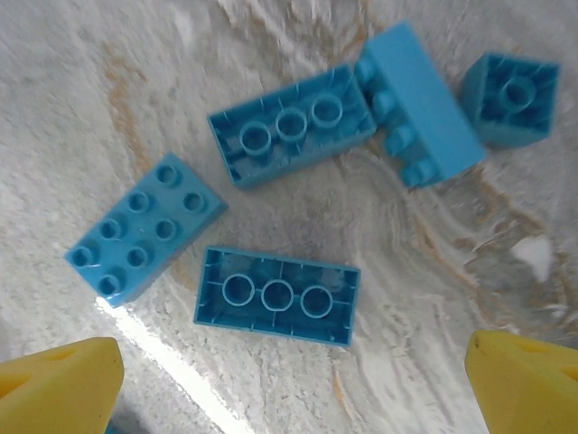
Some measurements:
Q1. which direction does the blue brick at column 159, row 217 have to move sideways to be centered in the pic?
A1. right

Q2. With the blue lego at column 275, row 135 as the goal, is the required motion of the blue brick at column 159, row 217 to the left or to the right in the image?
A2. right

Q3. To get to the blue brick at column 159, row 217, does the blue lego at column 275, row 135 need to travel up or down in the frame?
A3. down

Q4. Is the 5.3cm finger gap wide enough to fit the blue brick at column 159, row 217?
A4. yes

